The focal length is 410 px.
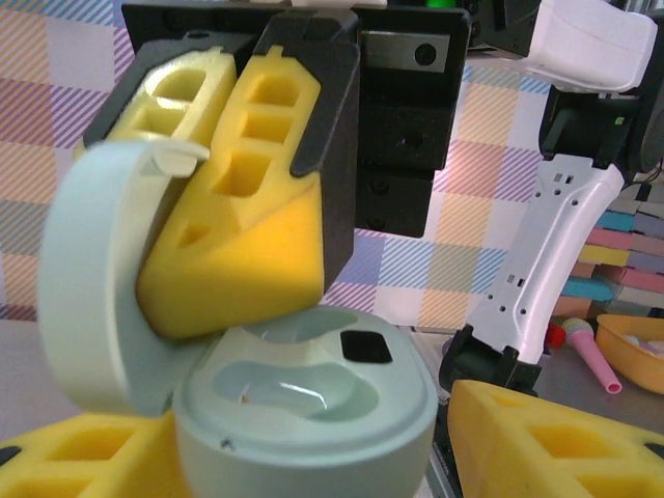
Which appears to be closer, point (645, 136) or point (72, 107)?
point (645, 136)

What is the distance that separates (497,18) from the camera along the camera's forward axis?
0.624ft

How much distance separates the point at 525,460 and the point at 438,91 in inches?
3.78

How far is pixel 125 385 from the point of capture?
0.199 ft

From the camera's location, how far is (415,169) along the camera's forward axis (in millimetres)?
130

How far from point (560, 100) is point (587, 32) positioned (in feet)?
0.393

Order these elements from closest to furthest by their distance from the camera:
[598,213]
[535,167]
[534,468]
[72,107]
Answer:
1. [534,468]
2. [598,213]
3. [72,107]
4. [535,167]

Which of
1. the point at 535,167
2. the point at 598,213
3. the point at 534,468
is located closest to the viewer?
the point at 534,468

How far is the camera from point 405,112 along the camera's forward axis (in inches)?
4.68

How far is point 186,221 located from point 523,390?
391 millimetres

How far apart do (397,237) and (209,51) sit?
2.049 feet

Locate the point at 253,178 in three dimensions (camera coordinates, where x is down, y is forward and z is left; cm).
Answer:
(-1.4, 7.8, 1.4)

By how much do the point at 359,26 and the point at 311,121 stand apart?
42mm

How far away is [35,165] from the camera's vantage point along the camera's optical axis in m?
0.609

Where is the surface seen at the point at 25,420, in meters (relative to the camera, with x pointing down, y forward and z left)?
(0.178, 0.421, 0.314)

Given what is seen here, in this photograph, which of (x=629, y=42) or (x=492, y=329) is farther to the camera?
(x=492, y=329)

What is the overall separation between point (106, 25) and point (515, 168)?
66.3 cm

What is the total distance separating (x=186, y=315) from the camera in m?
0.071

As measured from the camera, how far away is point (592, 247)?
73.7 centimetres

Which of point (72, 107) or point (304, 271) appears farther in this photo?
point (72, 107)

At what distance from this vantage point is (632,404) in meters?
0.603

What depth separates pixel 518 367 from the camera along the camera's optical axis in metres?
0.364

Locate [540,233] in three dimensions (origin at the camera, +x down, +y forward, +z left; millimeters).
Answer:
(-15, 376, -199)
